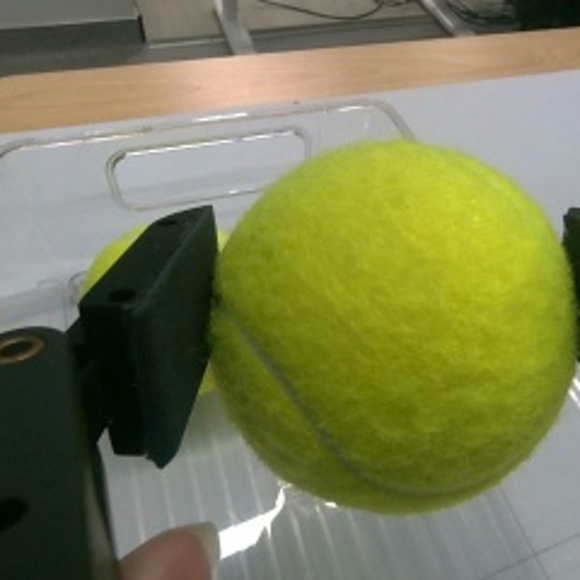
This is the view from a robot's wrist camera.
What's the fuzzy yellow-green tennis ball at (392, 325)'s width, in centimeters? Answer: The real-world width of the fuzzy yellow-green tennis ball at (392, 325) is close to 6.8 cm.
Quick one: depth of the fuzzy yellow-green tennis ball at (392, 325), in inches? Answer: The fuzzy yellow-green tennis ball at (392, 325) is at a depth of 3.2 in.
